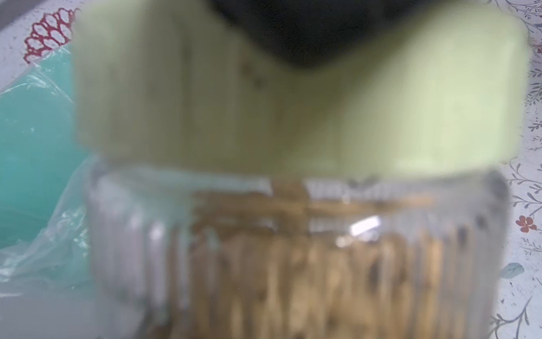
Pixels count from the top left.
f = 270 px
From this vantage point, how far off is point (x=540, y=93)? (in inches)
About 14in.
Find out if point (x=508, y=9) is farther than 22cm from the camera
Yep.
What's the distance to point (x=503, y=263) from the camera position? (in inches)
About 11in.
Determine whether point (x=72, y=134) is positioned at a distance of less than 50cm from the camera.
Yep.
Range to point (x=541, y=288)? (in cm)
About 26cm.
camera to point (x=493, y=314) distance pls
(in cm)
About 27cm.
